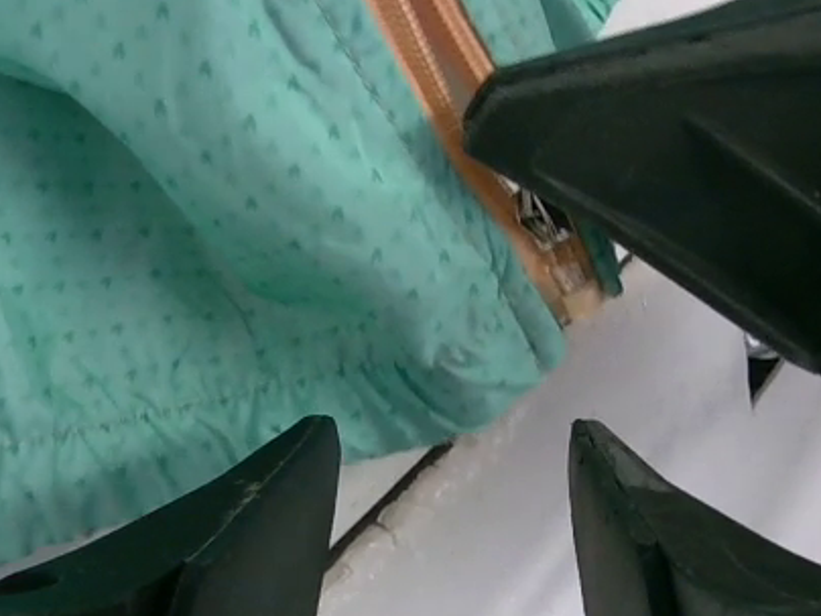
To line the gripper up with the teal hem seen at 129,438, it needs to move 2.5 inches left.
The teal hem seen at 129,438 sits 6.4 inches from the camera.
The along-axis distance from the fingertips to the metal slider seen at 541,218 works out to 1.1 inches.
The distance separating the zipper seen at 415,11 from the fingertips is 3.0 inches.
